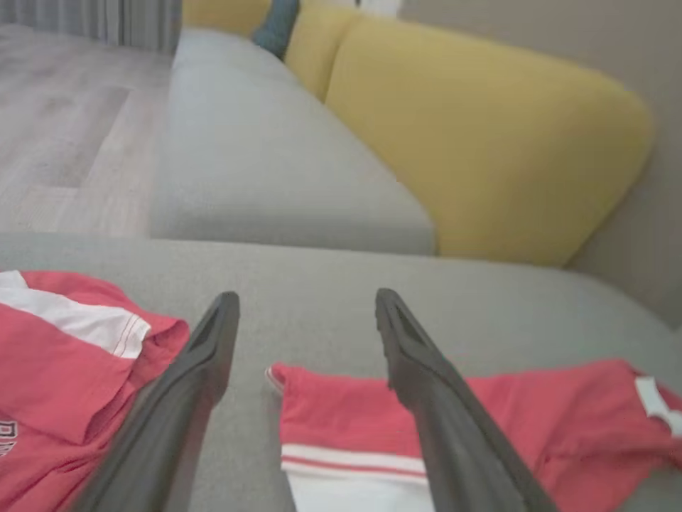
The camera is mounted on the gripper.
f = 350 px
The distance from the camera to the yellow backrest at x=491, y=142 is 713 mm.
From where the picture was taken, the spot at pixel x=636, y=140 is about 675 mm away.
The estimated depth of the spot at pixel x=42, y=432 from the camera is 173 mm.
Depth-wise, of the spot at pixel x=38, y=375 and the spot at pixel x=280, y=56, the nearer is the spot at pixel x=38, y=375.
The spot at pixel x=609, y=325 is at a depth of 539 mm.
